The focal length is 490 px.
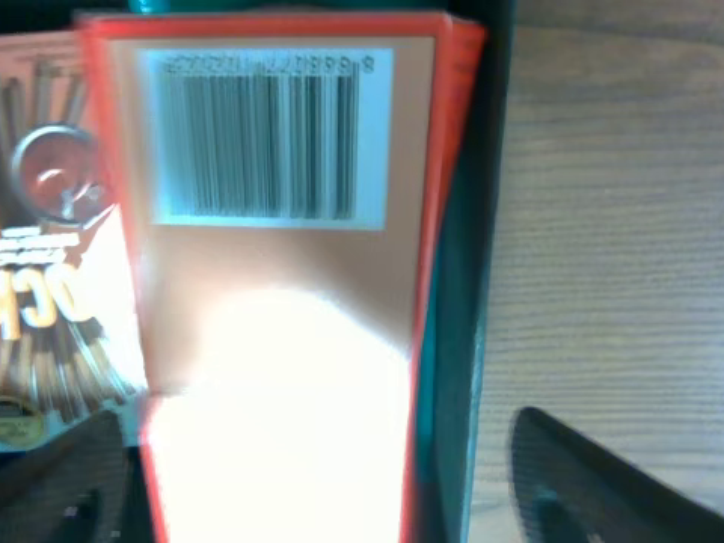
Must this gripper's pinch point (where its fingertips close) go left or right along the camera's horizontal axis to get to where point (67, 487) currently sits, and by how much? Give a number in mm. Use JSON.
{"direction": "left", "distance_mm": 34}

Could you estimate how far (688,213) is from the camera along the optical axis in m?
0.187

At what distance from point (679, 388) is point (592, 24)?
14.8 cm

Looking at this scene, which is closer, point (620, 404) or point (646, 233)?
point (646, 233)

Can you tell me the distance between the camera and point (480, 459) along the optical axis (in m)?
0.225

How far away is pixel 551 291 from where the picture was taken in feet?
0.643

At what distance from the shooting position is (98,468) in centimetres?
8.0

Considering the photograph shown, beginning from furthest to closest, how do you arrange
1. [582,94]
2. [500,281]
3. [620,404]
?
[620,404] → [500,281] → [582,94]

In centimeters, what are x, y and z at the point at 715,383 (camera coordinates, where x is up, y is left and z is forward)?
(-4.6, -14.3, 21.4)

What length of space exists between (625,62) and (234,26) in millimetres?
138

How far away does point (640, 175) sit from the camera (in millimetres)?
181

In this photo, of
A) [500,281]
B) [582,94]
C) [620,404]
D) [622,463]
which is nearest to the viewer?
[622,463]

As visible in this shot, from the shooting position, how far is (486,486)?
230mm

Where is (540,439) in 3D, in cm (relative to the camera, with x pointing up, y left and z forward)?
(-2.8, -3.0, 8.6)

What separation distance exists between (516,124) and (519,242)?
0.043m

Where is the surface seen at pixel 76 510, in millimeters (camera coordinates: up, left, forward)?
(-39, 47, 75)

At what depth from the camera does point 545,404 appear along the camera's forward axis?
21.5 cm

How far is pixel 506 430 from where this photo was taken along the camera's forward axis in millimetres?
219

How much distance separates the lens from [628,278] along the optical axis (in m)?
0.195

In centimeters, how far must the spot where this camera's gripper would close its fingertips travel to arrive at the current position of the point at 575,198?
13.7

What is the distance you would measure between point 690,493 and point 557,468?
0.205m

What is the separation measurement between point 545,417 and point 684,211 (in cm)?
13.5

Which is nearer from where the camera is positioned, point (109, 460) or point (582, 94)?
point (109, 460)

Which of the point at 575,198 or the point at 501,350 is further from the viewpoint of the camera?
the point at 501,350

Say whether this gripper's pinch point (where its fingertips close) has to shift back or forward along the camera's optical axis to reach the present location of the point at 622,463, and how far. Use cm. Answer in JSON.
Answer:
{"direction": "back", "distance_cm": 2.1}

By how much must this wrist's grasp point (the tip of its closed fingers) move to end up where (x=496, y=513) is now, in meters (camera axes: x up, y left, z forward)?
(-0.079, -0.073, 0.142)

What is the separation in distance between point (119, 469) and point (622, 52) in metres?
0.186
